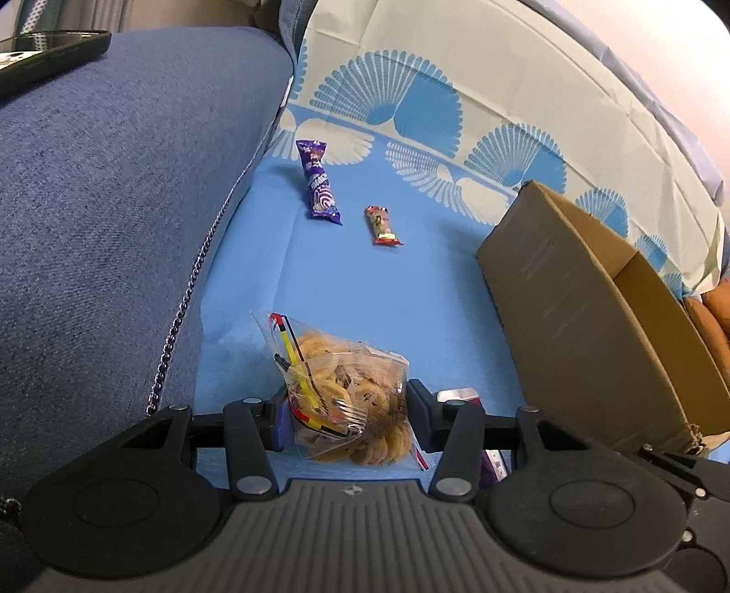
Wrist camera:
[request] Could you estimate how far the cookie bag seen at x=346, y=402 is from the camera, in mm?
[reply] approx. 130 millimetres
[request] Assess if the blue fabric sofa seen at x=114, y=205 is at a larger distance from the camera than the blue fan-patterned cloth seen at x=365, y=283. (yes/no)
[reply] no
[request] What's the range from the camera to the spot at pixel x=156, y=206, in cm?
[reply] approx. 11.9 centimetres
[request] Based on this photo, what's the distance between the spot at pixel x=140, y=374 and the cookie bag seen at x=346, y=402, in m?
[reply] approx. 0.089 metres
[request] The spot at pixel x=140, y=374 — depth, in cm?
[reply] approx. 12.1 centimetres
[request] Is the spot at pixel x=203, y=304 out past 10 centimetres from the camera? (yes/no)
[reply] yes
